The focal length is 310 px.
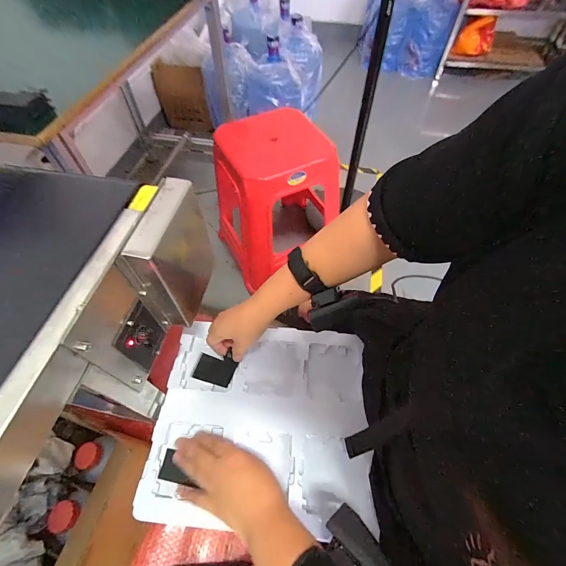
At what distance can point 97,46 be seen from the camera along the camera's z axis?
105.5 cm

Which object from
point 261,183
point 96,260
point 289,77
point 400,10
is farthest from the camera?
point 400,10

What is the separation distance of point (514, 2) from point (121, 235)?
104.91 inches

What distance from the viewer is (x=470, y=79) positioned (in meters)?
2.161

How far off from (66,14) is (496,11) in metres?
2.263

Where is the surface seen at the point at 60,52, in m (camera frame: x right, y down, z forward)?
(-0.765, -0.793, 1.056)

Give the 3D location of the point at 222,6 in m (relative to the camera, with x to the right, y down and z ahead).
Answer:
(-0.281, -1.292, 1.436)

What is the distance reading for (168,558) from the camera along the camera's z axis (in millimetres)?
780

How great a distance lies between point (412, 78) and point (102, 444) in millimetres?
2660

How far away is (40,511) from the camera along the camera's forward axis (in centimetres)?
57.8

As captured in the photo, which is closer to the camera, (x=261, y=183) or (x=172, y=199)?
(x=172, y=199)

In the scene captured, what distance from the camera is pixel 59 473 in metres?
0.608

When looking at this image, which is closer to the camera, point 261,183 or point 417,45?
point 261,183

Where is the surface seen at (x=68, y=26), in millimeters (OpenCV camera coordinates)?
(-679, -812, 971)

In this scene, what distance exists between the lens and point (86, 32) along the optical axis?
100.2 cm

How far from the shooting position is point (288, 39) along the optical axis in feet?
4.875

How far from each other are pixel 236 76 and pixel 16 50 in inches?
33.40

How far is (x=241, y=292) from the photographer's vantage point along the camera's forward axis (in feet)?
4.255

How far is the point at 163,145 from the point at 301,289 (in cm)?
154.6

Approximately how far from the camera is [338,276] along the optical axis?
0.376 meters

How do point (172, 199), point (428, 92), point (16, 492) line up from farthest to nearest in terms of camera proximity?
1. point (428, 92)
2. point (16, 492)
3. point (172, 199)

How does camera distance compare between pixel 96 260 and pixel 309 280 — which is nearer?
pixel 96 260

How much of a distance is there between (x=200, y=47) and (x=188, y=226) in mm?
927
